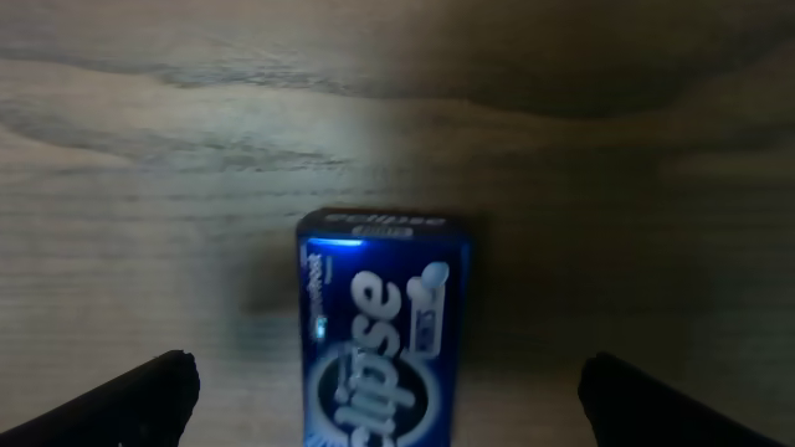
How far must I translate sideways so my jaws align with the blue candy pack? left: 0.003 m
